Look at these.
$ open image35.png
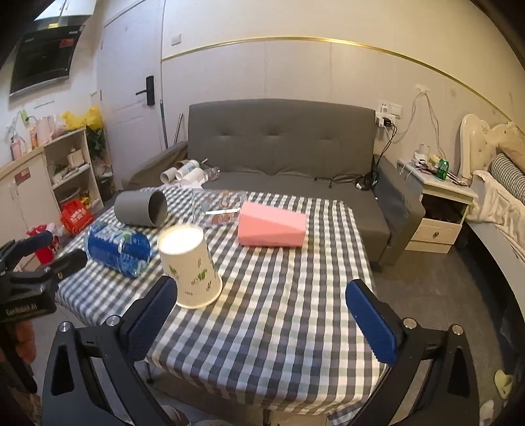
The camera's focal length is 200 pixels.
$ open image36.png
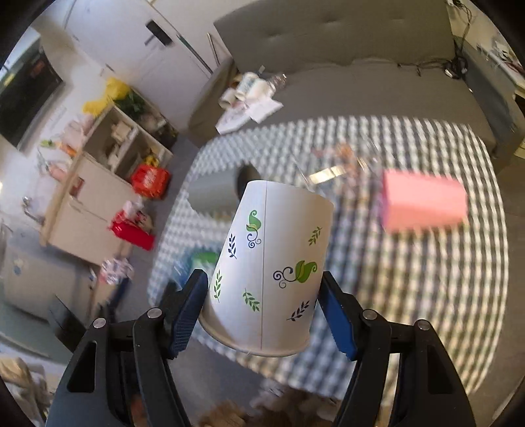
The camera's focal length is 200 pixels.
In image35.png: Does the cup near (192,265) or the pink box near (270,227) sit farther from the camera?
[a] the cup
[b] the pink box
[b]

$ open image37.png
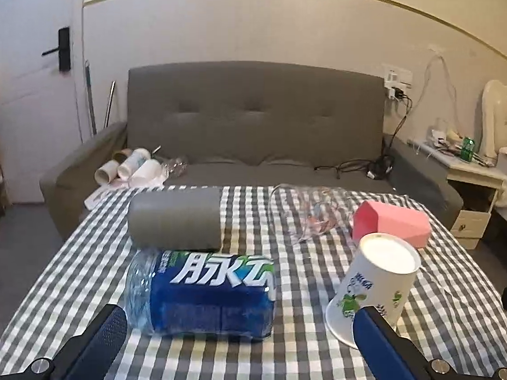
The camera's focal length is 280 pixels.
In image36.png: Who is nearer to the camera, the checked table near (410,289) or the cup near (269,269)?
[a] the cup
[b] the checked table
[a]

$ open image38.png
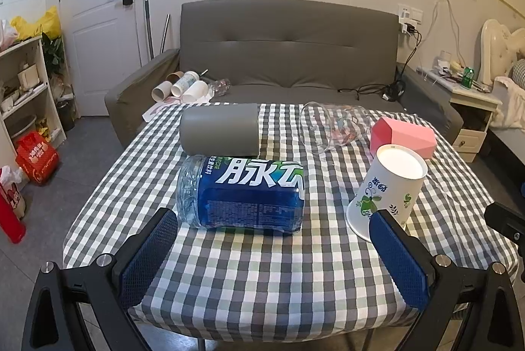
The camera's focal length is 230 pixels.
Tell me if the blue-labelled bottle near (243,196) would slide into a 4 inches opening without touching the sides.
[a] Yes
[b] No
[a]

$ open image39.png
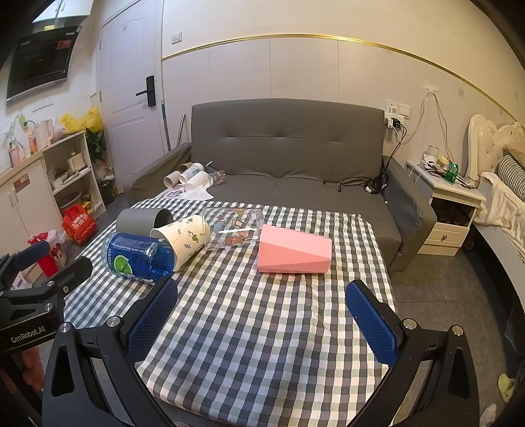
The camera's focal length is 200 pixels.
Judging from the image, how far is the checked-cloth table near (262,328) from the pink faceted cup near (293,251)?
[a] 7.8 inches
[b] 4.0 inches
[b]

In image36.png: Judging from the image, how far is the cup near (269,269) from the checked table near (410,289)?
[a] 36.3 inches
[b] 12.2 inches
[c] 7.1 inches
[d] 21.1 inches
[c]

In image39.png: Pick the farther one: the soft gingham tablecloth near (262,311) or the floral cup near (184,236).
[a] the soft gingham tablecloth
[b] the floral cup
[b]

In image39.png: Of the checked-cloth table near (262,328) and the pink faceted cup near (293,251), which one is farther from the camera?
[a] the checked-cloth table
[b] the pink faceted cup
[b]

